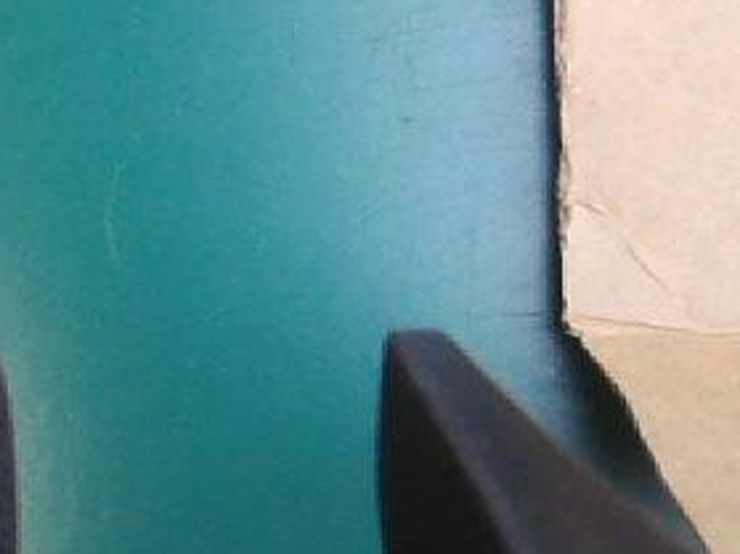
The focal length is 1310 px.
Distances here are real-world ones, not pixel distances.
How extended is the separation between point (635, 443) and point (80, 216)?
123mm

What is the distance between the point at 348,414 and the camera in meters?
0.280

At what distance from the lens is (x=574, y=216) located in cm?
28.2

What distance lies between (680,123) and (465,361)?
0.599 feet

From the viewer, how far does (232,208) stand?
28.2cm

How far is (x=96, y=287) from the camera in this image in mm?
281

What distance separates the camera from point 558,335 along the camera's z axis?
0.921ft

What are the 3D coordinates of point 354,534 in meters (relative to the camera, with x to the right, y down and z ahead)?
(-0.004, 0.051, 0.279)

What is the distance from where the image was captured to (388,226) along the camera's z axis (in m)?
0.282

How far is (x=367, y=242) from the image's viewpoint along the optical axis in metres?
0.282

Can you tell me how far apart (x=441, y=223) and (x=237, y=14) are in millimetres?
64

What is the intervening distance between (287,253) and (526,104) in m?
0.059

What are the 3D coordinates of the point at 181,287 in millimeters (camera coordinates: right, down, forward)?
(-40, 3, 281)

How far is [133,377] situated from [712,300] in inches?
4.68

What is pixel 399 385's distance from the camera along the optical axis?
11.1cm

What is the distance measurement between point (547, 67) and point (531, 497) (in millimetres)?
202

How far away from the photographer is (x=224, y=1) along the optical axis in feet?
0.933

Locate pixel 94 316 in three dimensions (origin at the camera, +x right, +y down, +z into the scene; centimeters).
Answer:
(-5.9, 0.9, 28.1)
